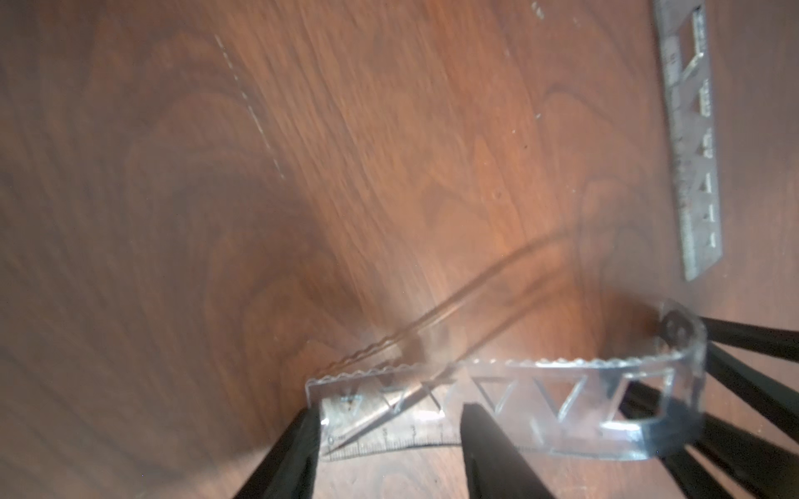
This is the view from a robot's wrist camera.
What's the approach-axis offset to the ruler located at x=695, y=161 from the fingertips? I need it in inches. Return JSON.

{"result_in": 3}

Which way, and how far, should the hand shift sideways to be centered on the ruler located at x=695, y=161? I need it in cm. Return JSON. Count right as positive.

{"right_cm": 15}

